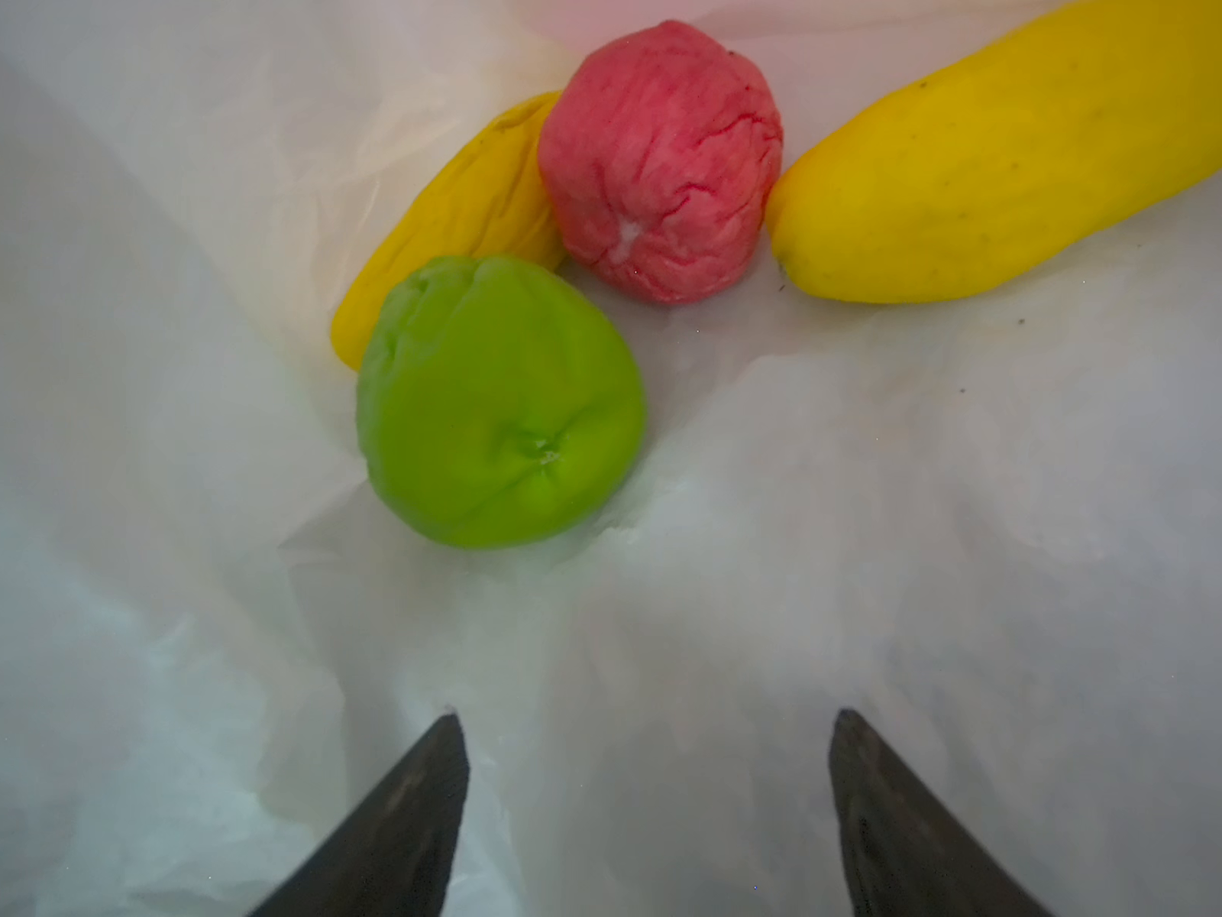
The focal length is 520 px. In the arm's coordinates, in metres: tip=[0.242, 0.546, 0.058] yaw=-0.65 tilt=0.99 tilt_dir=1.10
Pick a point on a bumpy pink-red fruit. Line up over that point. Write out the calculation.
Bumpy pink-red fruit: pixel (661, 159)
Where the gripper would land: (678, 740)
Offset right in the picture ~ 0.013 m (measured parallel to the ground, though from here the point appears left of the landing spot)
Offset up in the picture ~ 0.123 m
Picture right, in the arm's axes = (cos(yaw), sin(yaw)) = (cos(-0.65), sin(-0.65)) = (0.796, -0.605)
Picture up, in the arm's axes = (-sin(yaw), cos(yaw)) = (0.605, 0.796)
Move = offset right * picture right + offset up * picture up = 0.013 * (0.796, -0.605) + 0.123 * (0.605, 0.796) = (0.085, 0.090) m
New position = tip + move = (0.242, 0.546) + (0.085, 0.090) = (0.327, 0.636) m
Distance to move = sqrt(0.085**2 + 0.090**2) = 0.124 m
Lined up to begin with (within 0.02 m)? 0.124 >= 0.02, so no
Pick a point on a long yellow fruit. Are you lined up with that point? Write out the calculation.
Long yellow fruit: pixel (1033, 151)
Where the gripper would land: (678, 740)
Offset right in the picture ~ 0.097 m
Offset up in the picture ~ 0.109 m
Picture right, in the arm's axes = (cos(yaw), sin(yaw)) = (cos(-0.65), sin(-0.65)) = (0.796, -0.605)
Picture up, in the arm's axes = (-sin(yaw), cos(yaw)) = (0.605, 0.796)
Move = offset right * picture right + offset up * picture up = 0.097 * (0.796, -0.605) + 0.109 * (0.605, 0.796) = (0.143, 0.028) m
New position = tip + move = (0.242, 0.546) + (0.143, 0.028) = (0.385, 0.574) m
Distance to move = sqrt(0.143**2 + 0.028**2) = 0.146 m
Lined up (within 0.02 m)? 0.146 >= 0.02, so no
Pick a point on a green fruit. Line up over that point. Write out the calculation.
Green fruit: pixel (500, 402)
Where the gripper would land: (678, 740)
Offset right in the picture ~ -0.029 m
Offset up in the picture ~ 0.067 m
Picture right, in the arm's axes = (cos(yaw), sin(yaw)) = (cos(-0.65), sin(-0.65)) = (0.796, -0.605)
Picture up, in the arm's axes = (-sin(yaw), cos(yaw)) = (0.605, 0.796)
Move = offset right * picture right + offset up * picture up = -0.029 * (0.796, -0.605) + 0.067 * (0.605, 0.796) = (0.017, 0.071) m
New position = tip + move = (0.242, 0.546) + (0.017, 0.071) = (0.259, 0.617) m
Distance to move = sqrt(0.017**2 + 0.071**2) = 0.073 m
Lined up to begin with (within 0.02 m)? 0.073 >= 0.02, so no
